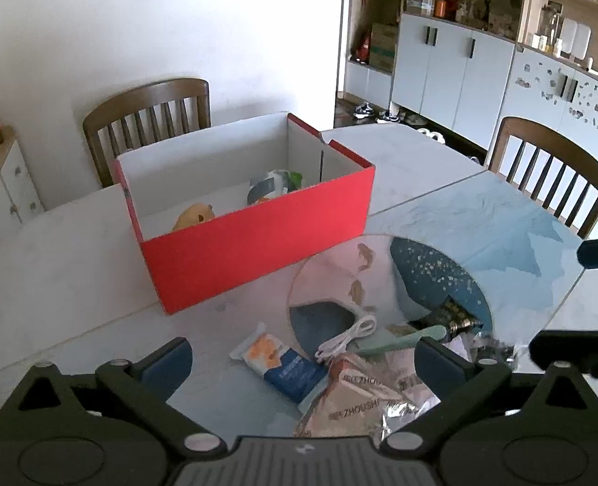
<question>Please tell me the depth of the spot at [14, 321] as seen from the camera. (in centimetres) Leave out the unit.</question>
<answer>33.3</answer>
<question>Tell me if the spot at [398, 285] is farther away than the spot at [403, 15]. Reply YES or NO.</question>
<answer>NO</answer>
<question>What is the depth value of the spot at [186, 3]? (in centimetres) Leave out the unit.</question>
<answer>90.7</answer>
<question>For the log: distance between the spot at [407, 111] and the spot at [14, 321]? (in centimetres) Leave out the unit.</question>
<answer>297.2</answer>
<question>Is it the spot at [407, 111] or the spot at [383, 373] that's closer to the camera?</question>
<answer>spot at [383, 373]</answer>
